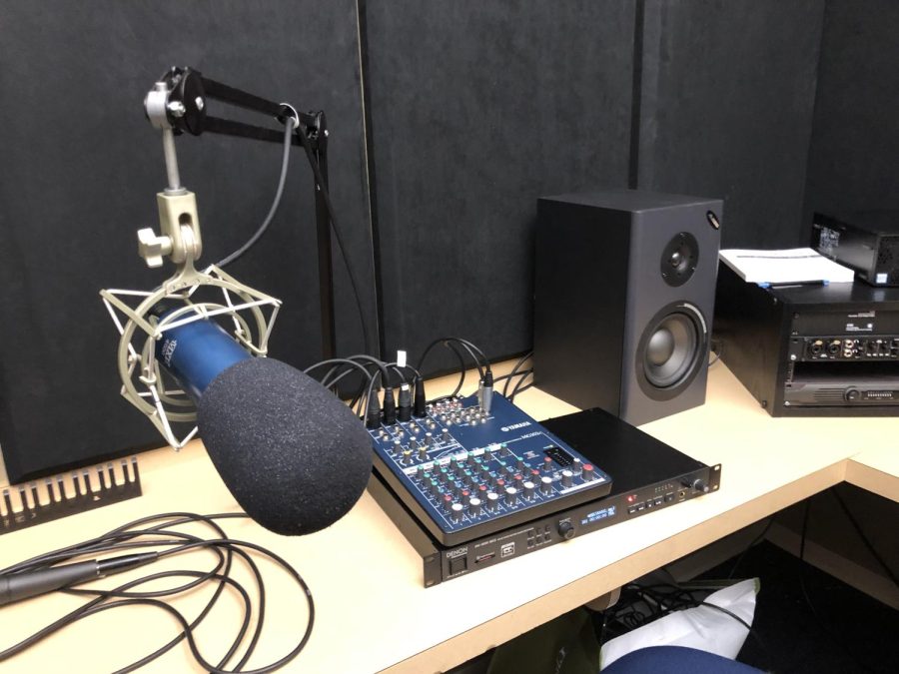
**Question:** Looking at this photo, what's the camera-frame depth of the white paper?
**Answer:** 1.75m

